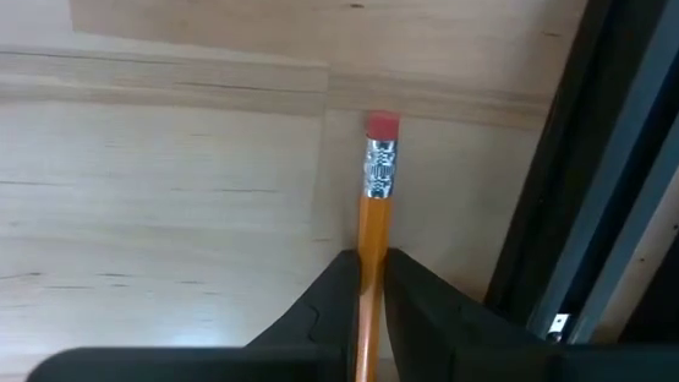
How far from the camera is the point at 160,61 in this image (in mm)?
86

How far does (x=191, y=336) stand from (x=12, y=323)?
49 mm

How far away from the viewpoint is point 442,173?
106 mm

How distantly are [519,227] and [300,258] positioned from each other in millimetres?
61

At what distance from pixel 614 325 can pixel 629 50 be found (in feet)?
0.324

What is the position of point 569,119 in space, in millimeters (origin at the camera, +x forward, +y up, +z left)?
(94, 17, -54)

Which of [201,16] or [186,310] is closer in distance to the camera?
[201,16]

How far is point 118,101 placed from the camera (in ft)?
0.289

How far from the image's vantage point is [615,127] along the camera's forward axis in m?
0.082

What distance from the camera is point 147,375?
0.117 feet

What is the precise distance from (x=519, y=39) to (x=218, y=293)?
102mm

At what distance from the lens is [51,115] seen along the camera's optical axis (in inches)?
3.45

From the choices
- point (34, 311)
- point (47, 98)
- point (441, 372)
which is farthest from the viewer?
point (34, 311)

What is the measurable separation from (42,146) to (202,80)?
0.134 ft

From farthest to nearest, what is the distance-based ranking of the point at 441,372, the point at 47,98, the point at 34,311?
the point at 34,311 → the point at 47,98 → the point at 441,372

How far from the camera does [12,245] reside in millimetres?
99

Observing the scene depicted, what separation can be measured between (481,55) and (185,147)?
7.4 centimetres

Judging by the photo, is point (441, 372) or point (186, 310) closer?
point (441, 372)

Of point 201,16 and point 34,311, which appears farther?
point 34,311

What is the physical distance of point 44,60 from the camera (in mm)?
83

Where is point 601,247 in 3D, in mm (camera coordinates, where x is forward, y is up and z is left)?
(95, -14, -62)

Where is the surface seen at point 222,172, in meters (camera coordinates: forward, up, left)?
(0.098, 0.005, 0.029)

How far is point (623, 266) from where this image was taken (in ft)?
0.315
